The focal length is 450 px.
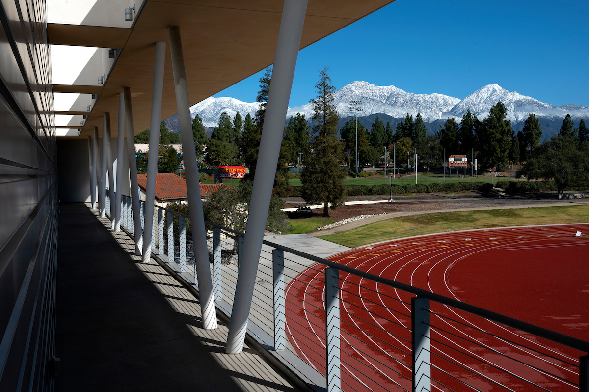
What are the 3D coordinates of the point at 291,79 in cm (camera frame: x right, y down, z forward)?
(-2, -88, 338)

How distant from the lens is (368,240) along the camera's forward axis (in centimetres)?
2616

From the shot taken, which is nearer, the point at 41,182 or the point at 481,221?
the point at 41,182

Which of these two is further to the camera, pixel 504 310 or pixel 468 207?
pixel 468 207

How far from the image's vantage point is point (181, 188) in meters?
31.8

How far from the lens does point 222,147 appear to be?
7925 centimetres

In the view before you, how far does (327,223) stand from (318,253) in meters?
11.7

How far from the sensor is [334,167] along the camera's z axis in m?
37.2

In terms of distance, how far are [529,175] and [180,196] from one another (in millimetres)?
40265

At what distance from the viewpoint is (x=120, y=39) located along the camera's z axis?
239 inches

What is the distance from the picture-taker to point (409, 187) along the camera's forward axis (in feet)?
171

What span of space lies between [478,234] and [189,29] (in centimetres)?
2859

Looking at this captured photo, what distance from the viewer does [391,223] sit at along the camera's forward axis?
31.9m

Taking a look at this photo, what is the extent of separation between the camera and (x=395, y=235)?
27.7 metres

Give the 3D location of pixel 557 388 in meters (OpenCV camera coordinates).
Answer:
(5.95, 4.36, 10.14)

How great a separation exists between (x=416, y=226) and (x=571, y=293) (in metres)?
14.5

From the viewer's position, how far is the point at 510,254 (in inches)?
945

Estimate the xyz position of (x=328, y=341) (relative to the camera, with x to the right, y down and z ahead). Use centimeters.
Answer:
(23, 100, 309)

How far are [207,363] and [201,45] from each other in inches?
173

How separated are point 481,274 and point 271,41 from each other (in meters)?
17.4

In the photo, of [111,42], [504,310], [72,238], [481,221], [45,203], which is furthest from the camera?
[481,221]

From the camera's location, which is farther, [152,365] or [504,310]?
[504,310]

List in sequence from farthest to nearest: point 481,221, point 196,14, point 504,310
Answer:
point 481,221 → point 504,310 → point 196,14
